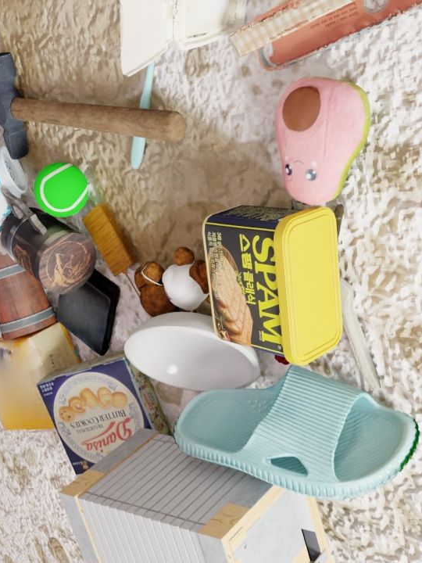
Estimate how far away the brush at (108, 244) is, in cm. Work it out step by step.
Opposite edges: (91, 209), (126, 276)
Physical span across the line of sight ~ 9.2 cm
Span in the image = sqrt((126 - 91)**2 + (276 - 209)**2) = 76 px
Focal length ~ 720 px
Distance = focal length * physical span / span in the image = 720 * 9.2 / 76 = 87.2 cm
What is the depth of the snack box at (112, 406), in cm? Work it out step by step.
Opposite edges: (54, 427), (152, 384)
Physical span across the line of sight ~ 14.3 cm
Span in the image = sqrt((152 - 54)**2 + (427 - 384)**2) = 107 px
Distance = focal length * physical span / span in the image = 720 * 14.3 / 107 = 96.2 cm
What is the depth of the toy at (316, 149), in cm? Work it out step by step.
Opposite edges: (320, 77), (320, 206)
Physical span across the line of sight ~ 10.9 cm
Span in the image = 206 - 77 = 129 px
Distance = focal length * physical span / span in the image = 720 * 10.9 / 129 = 60.8 cm
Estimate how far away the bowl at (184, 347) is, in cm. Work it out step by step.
Opposite edges: (124, 347), (261, 370)
Physical span across the line of sight ~ 15.3 cm
Span in the image = sqrt((261 - 124)**2 + (370 - 347)**2) = 139 px
Distance = focal length * physical span / span in the image = 720 * 15.3 / 139 = 79.3 cm
